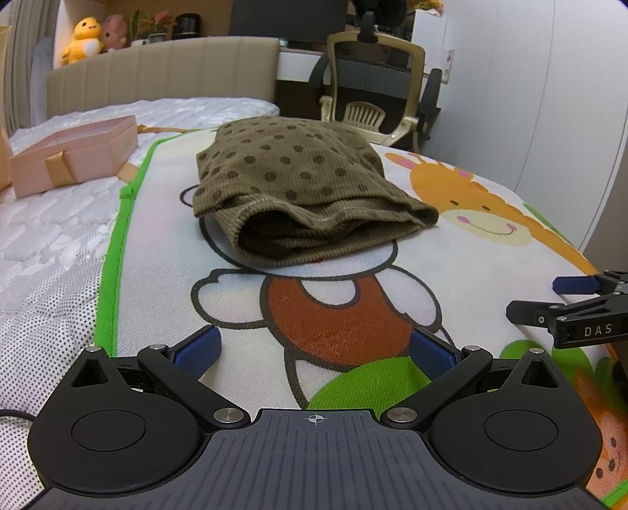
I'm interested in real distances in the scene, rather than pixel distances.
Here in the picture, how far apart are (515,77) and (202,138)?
1167 millimetres

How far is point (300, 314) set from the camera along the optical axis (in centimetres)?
17.2

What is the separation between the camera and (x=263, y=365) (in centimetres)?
13.9

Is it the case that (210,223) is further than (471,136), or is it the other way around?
(471,136)

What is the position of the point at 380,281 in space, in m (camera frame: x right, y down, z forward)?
(0.046, 0.014, 0.208)

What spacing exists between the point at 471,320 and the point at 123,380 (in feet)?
0.67

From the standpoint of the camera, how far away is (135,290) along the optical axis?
15.2cm

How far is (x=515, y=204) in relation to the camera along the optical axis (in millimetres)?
428

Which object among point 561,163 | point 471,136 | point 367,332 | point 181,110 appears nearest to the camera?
point 367,332

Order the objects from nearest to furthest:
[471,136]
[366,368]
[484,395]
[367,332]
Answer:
[484,395] → [366,368] → [367,332] → [471,136]

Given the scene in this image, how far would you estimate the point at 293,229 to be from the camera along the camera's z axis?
211 millimetres

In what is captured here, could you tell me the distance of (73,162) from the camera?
29.2 cm

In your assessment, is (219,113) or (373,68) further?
(373,68)

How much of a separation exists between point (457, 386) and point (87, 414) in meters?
0.10

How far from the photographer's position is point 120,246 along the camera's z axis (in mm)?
172

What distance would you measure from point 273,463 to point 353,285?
15.8 cm

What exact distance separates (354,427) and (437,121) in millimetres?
1807

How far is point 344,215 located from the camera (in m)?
0.23

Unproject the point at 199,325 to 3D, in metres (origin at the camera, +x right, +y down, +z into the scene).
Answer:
(-0.063, 0.034, 0.150)

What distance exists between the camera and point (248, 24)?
4.248ft

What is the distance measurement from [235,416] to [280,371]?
77mm

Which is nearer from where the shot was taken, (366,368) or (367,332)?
(366,368)

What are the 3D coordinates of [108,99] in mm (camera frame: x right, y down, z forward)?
(-1099, -864, 1100)
